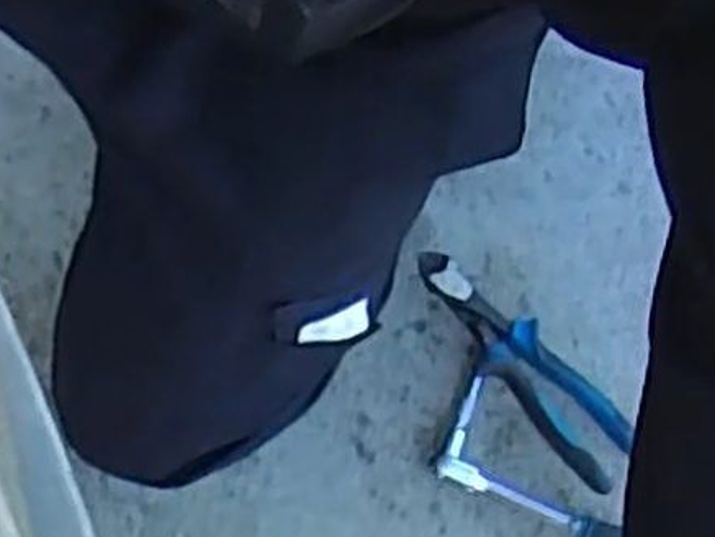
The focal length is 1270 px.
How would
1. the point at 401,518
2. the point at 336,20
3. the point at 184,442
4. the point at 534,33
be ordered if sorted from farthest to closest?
the point at 401,518, the point at 184,442, the point at 534,33, the point at 336,20

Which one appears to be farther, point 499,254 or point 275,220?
point 499,254

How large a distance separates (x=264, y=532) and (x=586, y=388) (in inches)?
9.69

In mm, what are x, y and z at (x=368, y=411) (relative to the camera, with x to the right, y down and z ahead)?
(8, 101, 907)

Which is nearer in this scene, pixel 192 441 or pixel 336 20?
pixel 336 20

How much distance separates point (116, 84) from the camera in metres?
0.672

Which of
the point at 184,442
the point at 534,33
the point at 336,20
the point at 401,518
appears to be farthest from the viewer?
the point at 401,518

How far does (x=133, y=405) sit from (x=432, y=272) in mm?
243

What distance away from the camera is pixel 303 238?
69.5 cm

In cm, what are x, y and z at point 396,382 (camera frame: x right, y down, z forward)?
(2.8, 8.1, 91.2)

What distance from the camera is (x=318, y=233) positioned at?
0.692m

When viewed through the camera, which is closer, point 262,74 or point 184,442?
point 262,74

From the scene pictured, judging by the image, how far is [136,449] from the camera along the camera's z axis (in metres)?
0.772

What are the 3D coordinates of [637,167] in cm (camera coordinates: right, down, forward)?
(20.6, -7.4, 92.8)

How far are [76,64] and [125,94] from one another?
2.9 cm

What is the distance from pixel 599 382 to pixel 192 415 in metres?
0.299

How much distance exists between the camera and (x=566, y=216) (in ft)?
3.060

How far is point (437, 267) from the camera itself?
900 mm

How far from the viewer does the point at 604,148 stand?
936 millimetres

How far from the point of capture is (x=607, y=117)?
3.088ft

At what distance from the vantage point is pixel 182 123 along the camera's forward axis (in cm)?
67.6

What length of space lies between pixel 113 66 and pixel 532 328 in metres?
0.363

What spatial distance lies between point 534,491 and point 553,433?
43mm
